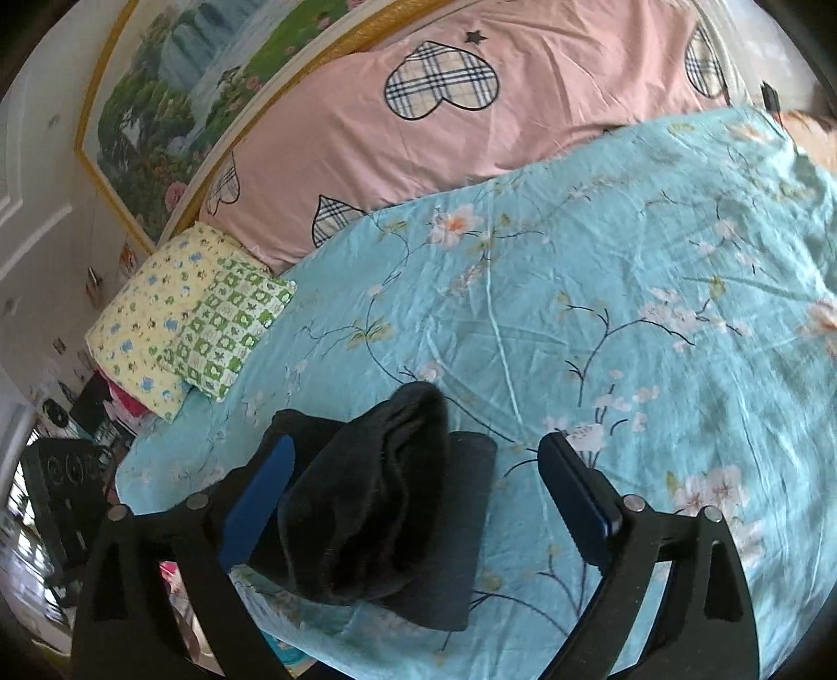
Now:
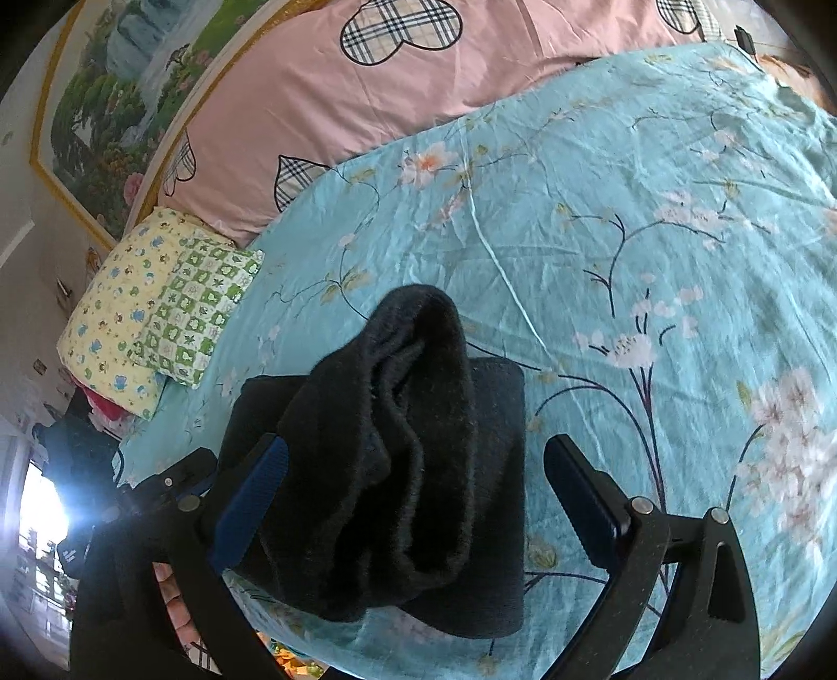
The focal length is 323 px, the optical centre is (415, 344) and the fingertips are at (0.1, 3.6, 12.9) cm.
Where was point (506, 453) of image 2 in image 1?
[471, 503]
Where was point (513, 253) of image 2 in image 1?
[513, 334]
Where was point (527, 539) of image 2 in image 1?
[481, 567]
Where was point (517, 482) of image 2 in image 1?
[479, 525]
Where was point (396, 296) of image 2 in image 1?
[404, 390]
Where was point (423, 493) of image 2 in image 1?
[405, 522]
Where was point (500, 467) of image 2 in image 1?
[465, 513]
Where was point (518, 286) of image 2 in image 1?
[511, 367]
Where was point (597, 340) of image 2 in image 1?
[561, 425]
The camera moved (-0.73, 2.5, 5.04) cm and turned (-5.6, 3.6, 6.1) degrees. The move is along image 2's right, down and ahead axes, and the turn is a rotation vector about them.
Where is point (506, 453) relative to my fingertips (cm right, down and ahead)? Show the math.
In image 1: (471, 503)
Lens distortion: significant, but it mostly cancels in the depth
Without the rotation = (471, 503) rotated by (5.6, -3.6, -6.1) degrees = (463, 459)
Shift in x = 463 - 506 = -43 px
Pixels from centre = 463 - 415 = 48 px
Depth = (focal length * move right - pixels from centre * move ahead) / shift = (323 * (-0.73) - 48 * 5.04) / (-43) = (-235.79 - 241.92) / (-43) = -477.71 / (-43) = 11.1 cm
Right of the camera: about 3.4 cm
Down from the camera: about 4.0 cm
Offset = (right, down, depth) - fingertips = (3.4, 4.0, 11.1) - (0.1, 3.6, 12.9) = (3.3, 0.4, -1.8) cm
Between the fingers? maybe
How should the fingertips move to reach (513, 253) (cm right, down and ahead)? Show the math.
In image 1: (513, 334)
Lens distortion: too large to triangulate
Depth: about 23.1 cm
Right of the camera: about 7.4 cm
Down from the camera: about -6.9 cm
Offset = (right, down, depth) - fingertips = (7.4, -6.9, 23.1) - (0.1, 3.6, 12.9) = (7.3, -10.5, 10.2) cm
Between the fingers? no
